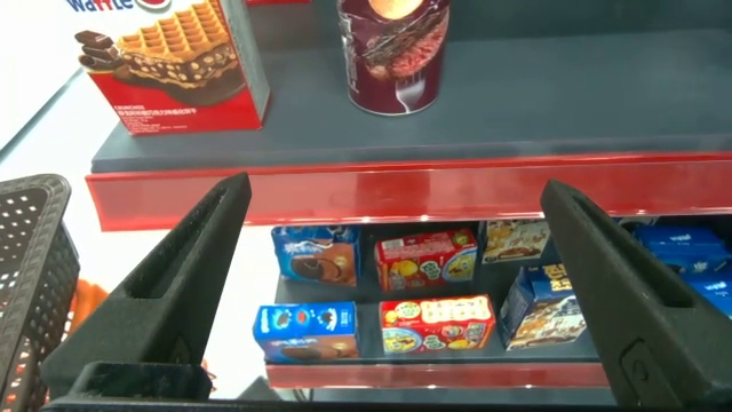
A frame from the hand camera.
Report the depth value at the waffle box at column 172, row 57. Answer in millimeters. Somewhere near 218 mm.
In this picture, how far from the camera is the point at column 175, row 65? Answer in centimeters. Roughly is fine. It's roughly 22 cm from the lens.
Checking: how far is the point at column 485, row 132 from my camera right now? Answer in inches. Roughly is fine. Maybe 9 in.
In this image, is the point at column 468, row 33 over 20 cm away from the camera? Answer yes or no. yes
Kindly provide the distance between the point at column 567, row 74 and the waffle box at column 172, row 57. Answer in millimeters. Roughly 268 mm in a straight line.
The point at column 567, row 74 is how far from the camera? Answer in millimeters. I'd say 272 mm.
